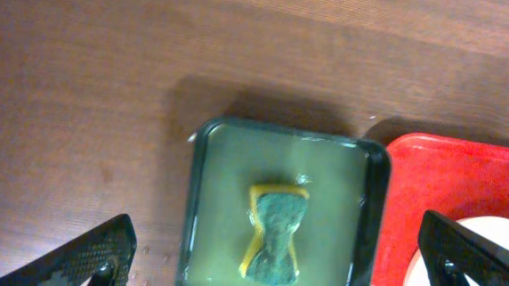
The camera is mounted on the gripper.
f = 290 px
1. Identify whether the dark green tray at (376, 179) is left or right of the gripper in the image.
right
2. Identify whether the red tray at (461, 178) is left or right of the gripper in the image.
right
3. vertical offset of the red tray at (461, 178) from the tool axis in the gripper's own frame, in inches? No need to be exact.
down: 5
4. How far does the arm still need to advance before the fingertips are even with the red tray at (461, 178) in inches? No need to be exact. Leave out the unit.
8
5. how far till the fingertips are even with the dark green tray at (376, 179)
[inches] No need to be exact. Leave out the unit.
7
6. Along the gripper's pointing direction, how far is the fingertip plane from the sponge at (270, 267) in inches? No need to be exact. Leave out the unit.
5
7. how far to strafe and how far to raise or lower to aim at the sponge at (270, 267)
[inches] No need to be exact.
left: 0 / down: 7
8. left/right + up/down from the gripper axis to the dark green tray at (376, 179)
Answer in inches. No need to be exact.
right: 4 / down: 4
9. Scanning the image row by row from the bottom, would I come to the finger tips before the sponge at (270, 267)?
no
